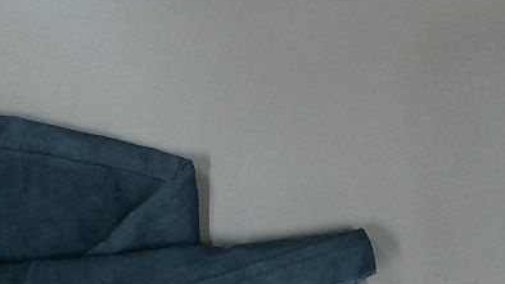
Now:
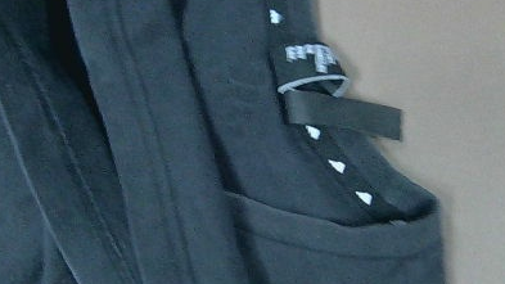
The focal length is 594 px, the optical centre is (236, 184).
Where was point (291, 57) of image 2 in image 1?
moved
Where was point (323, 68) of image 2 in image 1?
moved
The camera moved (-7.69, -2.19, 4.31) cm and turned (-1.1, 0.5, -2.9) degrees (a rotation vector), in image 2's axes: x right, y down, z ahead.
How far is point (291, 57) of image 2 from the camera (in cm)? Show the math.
Same point in image 1: it moved, so can't triangulate
Depth by eye ≈ 26.6 cm
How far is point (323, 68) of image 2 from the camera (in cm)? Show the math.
Same point in image 1: it moved, so can't triangulate
Depth by eye ≈ 26.1 cm
